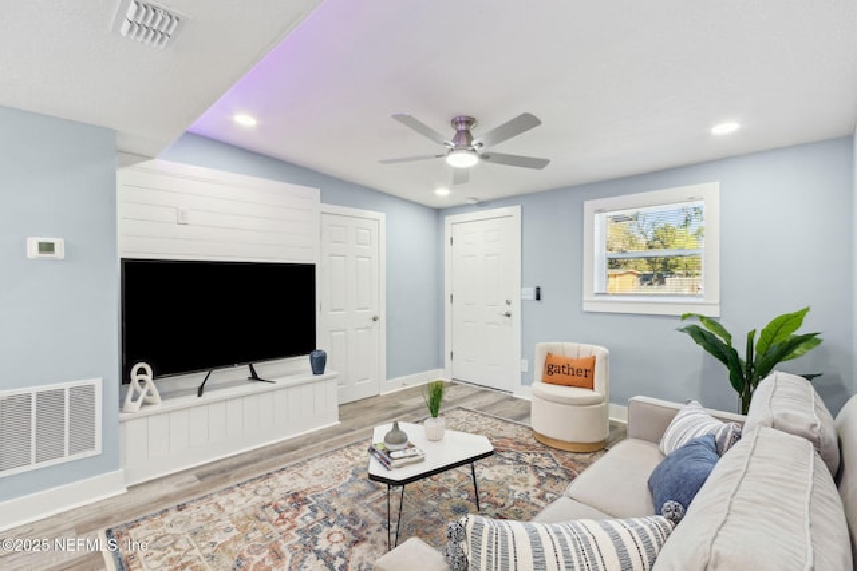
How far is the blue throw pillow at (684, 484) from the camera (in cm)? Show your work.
Endpoints: (708, 434), (657, 514)
True size ≈ 32.9 cm
Size in pixels = √((708 − 657)² + (514 − 434)²) = 95 px
Focal length ≈ 410 px
Depth = focal length × true size ÷ size in pixels = 410 × 32.9 ÷ 95 = 142.0 cm
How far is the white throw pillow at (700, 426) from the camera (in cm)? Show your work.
Endpoints: (664, 432), (741, 432)
True size ≈ 34.8 cm
Size in pixels = 741 − 664 = 77 px
Depth = focal length × true size ÷ size in pixels = 410 × 34.8 ÷ 77 = 185.3 cm
